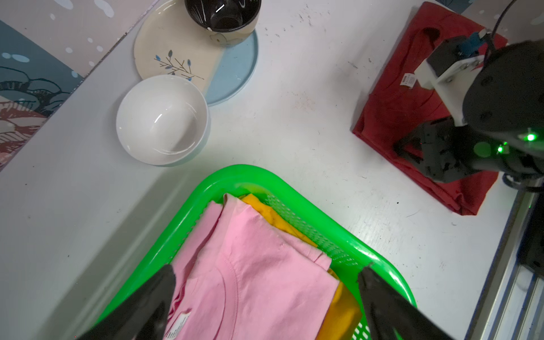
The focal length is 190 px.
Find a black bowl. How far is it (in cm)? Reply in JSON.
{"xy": [224, 14], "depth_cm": 30.7}
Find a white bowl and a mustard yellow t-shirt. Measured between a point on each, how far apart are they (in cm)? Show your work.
White bowl: pixel (161, 119), depth ≈ 28.5 cm
Mustard yellow t-shirt: pixel (265, 212), depth ≈ 25.3 cm
Gap across the image ≈ 19.8 cm
Depth gap = 28.5 - 25.3 = 3.2 cm
Straight-line distance = √(gap across the image² + depth gap²) = √(19.8² + 3.2²) = 20.1 cm
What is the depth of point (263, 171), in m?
0.210
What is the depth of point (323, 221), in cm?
20.1
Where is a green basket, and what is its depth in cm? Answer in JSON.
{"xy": [282, 194], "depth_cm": 20.7}
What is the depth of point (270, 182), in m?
0.209
